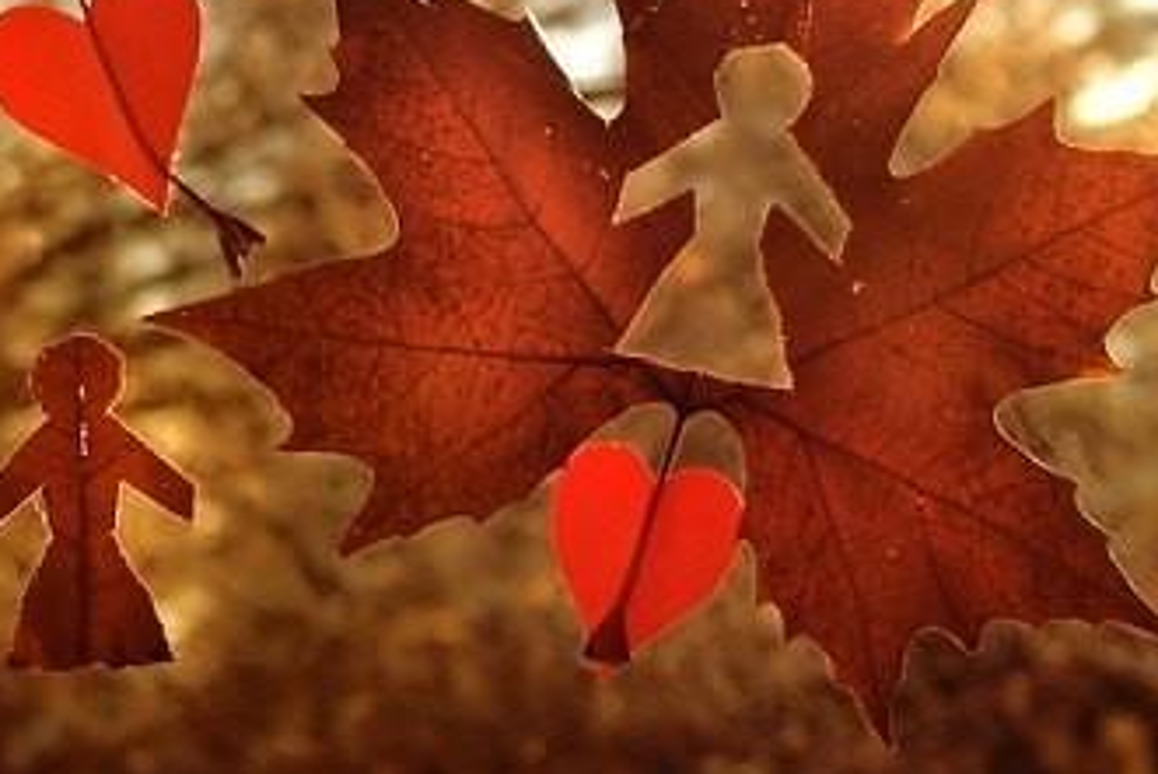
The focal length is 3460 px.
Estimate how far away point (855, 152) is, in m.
0.479
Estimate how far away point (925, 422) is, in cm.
48.6
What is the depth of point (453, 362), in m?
0.486
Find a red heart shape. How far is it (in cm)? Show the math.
Location: (103, 71)
Edges: (19, 120), (197, 15)
Size in pixels = sqrt((197 - 19)**2 + (120 - 15)**2) = 207 px
True size ~ 3.0 cm
Distance from the camera = focal length * true size / size in pixels = 3460 * 3.0 / 207 = 50.1 cm
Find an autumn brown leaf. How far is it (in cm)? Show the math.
Location: (855, 334)
Edges: (330, 124), (1096, 355)
Size in pixels = sqrt((1096 - 330)**2 + (355 - 124)**2) = 800 px
True size ~ 11.2 cm
Distance from the camera = focal length * true size / size in pixels = 3460 * 11.2 / 800 = 48.4 cm
